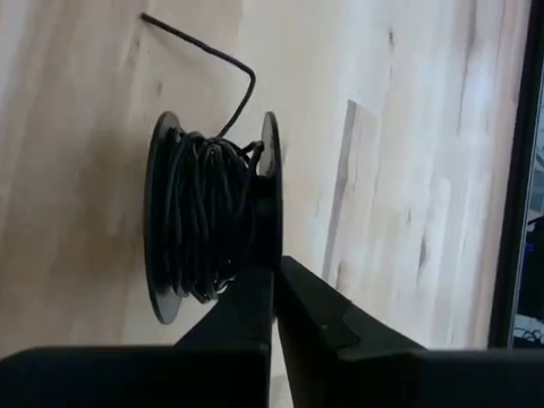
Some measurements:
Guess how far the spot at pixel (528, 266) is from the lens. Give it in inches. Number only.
85.2

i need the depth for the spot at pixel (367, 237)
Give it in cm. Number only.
25.3

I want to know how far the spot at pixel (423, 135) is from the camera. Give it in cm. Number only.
30.3

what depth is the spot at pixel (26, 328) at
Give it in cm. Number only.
11.0

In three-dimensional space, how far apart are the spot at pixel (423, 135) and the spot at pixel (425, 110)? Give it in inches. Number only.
0.8

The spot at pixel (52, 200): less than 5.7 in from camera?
Yes.

